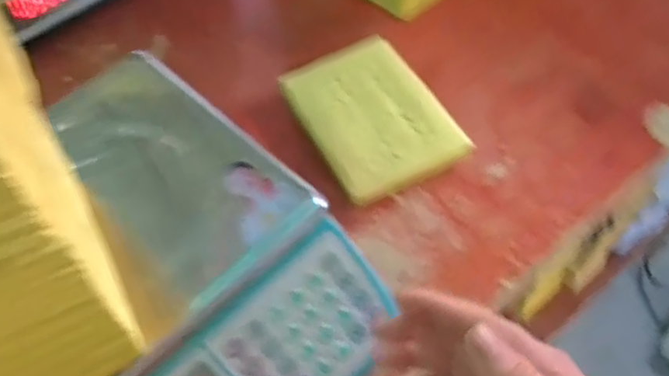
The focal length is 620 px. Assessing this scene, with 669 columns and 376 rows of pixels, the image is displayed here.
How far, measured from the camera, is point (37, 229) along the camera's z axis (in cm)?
29.7

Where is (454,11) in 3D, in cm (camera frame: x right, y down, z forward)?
(12.5, -18.3, 66.6)

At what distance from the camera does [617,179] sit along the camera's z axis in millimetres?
558

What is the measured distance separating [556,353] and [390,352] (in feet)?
0.296

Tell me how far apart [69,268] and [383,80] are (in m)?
0.368

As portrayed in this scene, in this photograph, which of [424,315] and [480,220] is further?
[480,220]

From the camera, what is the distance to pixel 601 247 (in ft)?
3.359

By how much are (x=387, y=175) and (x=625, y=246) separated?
63.4 cm

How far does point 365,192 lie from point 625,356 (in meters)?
1.070

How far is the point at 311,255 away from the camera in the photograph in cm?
44.5

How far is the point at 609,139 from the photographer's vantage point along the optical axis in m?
0.581

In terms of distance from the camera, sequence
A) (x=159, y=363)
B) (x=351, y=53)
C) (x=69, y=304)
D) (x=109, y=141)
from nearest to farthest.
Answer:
(x=69, y=304)
(x=159, y=363)
(x=109, y=141)
(x=351, y=53)

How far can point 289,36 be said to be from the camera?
0.673m

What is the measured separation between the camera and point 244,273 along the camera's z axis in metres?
0.423

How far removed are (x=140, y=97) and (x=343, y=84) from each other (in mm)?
198

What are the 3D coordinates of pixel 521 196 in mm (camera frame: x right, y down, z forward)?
(166, 8, 556)

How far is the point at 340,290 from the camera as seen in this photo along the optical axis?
0.447 metres

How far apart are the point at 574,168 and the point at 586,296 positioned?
21.64 inches

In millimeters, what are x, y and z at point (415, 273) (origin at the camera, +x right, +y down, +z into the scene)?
(66, 70, 509)

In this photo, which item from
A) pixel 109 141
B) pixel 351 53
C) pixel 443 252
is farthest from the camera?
pixel 351 53

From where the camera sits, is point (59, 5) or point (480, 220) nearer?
point (480, 220)

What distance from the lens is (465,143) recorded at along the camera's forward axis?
577 millimetres

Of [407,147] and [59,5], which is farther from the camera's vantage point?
[59,5]
